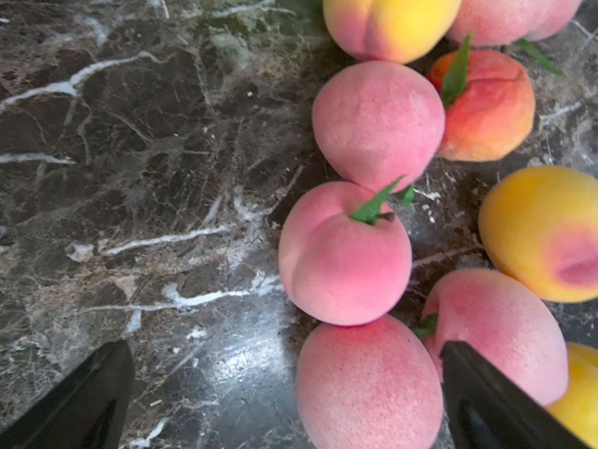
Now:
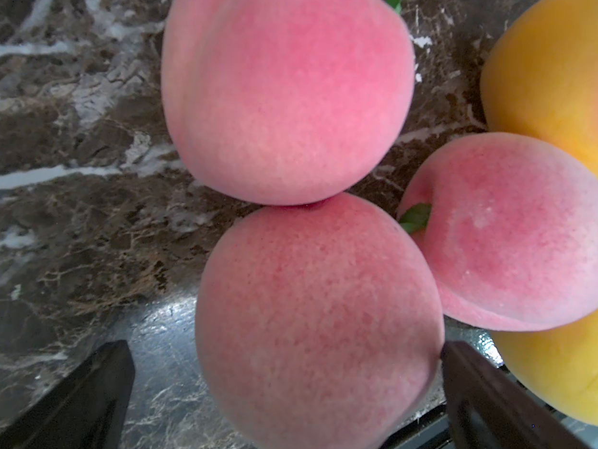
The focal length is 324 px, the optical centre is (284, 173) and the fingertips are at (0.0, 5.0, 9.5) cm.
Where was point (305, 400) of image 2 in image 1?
[358, 435]
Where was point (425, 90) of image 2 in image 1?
[438, 227]
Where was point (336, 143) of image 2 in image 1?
[368, 305]
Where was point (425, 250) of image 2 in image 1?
[433, 350]
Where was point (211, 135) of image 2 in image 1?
[307, 297]
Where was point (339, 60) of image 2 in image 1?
[367, 272]
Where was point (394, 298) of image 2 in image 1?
[404, 383]
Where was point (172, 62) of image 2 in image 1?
[287, 255]
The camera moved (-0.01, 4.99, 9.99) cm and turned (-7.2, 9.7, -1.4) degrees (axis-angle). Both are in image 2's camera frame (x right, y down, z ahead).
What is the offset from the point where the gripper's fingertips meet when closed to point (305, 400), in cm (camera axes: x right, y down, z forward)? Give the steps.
Same point in image 1: (358, 435)
Lens distortion: small, but non-square pixels can throw off triangulation
Estimated depth ≈ 8.0 cm
Right of the camera ≈ 0.5 cm
Down from the camera ≈ 5.3 cm
Offset = (right, down, depth) - fingertips = (0.5, 5.3, 8.0) - (0.0, 5.0, 9.5) = (0.5, 0.3, -1.5) cm
Between the fingers? yes
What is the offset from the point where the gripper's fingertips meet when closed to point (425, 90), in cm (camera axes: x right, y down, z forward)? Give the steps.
Same point in image 1: (438, 227)
Lens distortion: small, but non-square pixels can throw off triangulation
Estimated depth ≈ 17.1 cm
Right of the camera ≈ 7.4 cm
Down from the camera ≈ -4.1 cm
Offset = (right, down, depth) - fingertips = (7.4, -4.1, 17.1) - (0.0, 5.0, 9.5) = (7.4, -9.1, 7.6) cm
Between the fingers? no
